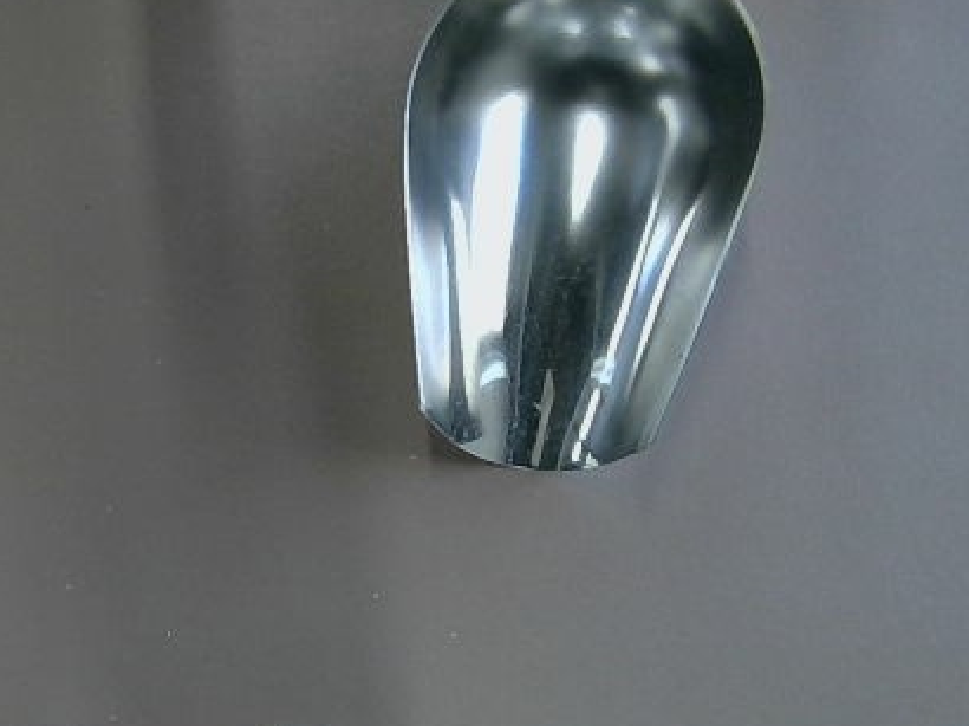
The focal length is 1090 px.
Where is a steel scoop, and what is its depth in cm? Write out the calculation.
Location: (587, 86)
Endpoints: (407, 180), (748, 180)
Apparent size = 748 − 407 = 341 px
True size ≈ 9.2 cm
Depth = focal length × true size / apparent size = 1090 × 9.2 / 341 = 29.4 cm
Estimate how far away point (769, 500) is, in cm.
32.8
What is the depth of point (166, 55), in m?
0.351
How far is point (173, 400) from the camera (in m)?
0.349
